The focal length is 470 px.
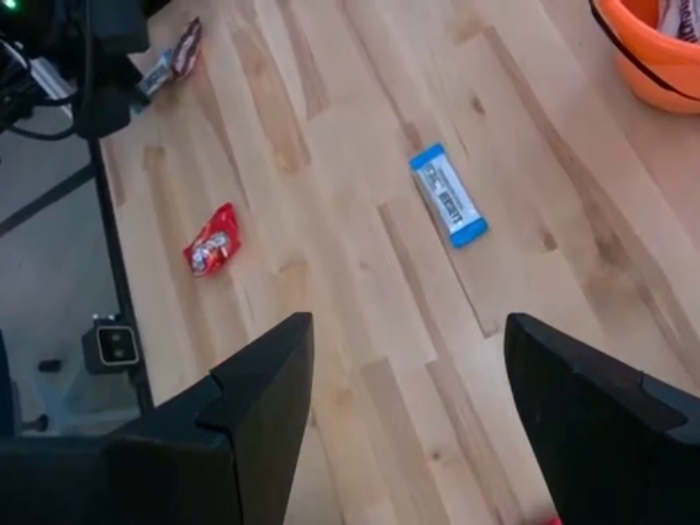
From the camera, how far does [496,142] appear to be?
428 mm

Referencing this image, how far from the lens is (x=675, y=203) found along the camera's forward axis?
35.8cm

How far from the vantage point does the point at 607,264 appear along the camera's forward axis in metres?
0.372

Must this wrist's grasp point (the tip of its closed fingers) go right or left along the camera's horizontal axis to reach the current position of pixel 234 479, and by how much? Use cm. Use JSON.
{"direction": "left", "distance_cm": 3.2}

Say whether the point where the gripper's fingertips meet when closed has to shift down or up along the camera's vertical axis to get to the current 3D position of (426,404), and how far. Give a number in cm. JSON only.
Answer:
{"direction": "down", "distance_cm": 10.7}

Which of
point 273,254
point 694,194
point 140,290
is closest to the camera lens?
point 694,194

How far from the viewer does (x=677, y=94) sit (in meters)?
0.293

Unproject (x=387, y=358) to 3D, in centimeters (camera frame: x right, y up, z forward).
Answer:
(3.5, -8.7, 43.7)

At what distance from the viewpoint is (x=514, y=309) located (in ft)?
1.303

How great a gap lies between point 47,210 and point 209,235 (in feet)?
6.614

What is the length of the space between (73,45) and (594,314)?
590mm

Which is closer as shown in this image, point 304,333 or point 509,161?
point 304,333

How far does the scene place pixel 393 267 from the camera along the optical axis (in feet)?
1.476

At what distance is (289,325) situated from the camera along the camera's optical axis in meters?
0.101

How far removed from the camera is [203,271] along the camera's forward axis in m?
0.522

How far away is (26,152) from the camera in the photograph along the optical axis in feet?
7.580

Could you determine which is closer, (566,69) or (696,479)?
(696,479)

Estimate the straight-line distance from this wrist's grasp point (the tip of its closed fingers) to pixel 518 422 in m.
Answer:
0.319

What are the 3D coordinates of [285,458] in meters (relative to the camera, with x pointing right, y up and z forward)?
(-0.011, -0.035, 0.085)

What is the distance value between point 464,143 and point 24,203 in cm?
241.3

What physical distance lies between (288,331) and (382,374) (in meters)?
0.353

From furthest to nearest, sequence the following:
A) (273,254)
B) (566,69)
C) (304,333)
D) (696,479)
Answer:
(273,254) → (566,69) → (304,333) → (696,479)

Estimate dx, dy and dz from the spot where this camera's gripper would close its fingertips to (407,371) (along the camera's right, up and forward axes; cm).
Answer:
(3.5, -8.0, 31.9)

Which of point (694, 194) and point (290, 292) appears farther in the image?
point (290, 292)

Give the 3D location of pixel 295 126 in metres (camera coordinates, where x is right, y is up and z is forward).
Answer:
(-0.059, 0.150, 0.526)

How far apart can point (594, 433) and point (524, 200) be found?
0.368 meters

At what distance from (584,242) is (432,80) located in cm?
21.5
